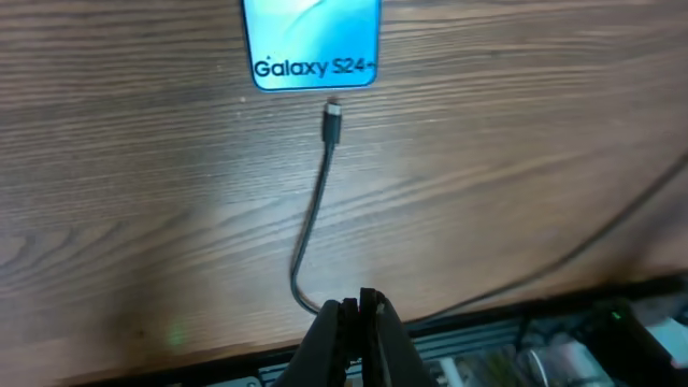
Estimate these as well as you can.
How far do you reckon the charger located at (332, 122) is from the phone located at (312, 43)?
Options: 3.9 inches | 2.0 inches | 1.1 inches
2.0 inches

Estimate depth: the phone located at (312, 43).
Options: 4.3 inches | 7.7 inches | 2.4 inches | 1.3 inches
7.7 inches

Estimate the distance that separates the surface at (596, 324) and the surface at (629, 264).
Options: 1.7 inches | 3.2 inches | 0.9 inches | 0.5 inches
3.2 inches

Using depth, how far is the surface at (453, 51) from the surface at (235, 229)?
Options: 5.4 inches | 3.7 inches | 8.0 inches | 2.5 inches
8.0 inches

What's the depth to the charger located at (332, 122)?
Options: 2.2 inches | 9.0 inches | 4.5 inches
9.0 inches

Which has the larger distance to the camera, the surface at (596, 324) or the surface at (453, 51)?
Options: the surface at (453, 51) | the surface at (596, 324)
the surface at (596, 324)

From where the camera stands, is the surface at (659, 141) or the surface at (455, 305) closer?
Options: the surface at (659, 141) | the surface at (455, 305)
the surface at (659, 141)

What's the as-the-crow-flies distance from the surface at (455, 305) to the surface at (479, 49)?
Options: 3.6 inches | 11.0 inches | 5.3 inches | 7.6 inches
11.0 inches

